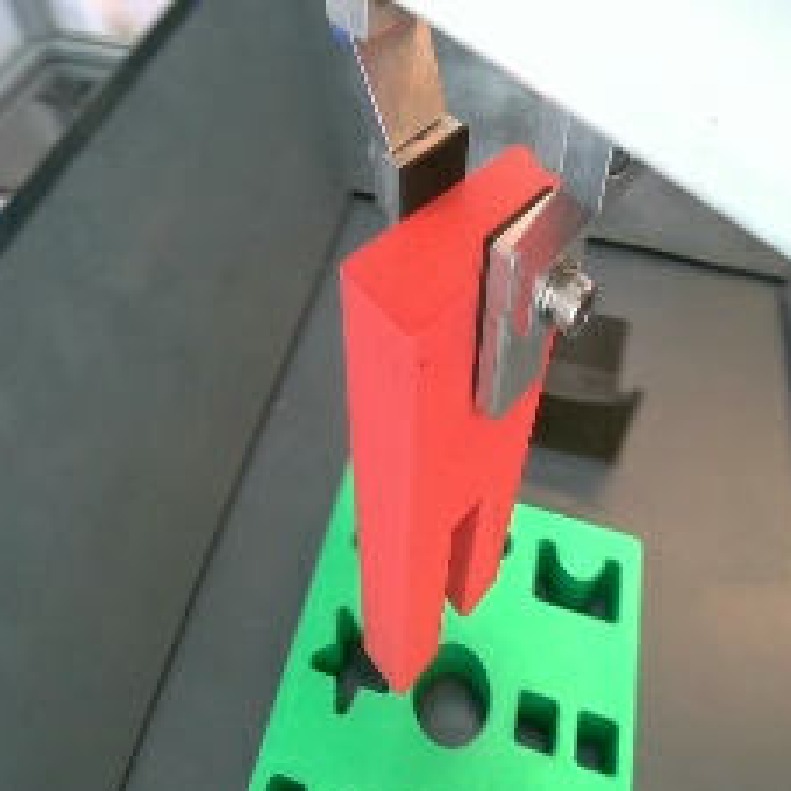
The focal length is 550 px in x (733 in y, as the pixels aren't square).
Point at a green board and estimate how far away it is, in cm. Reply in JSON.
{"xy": [348, 771], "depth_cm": 34.2}
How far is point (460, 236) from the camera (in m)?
0.13
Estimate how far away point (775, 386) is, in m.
0.54
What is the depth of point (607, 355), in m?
0.54
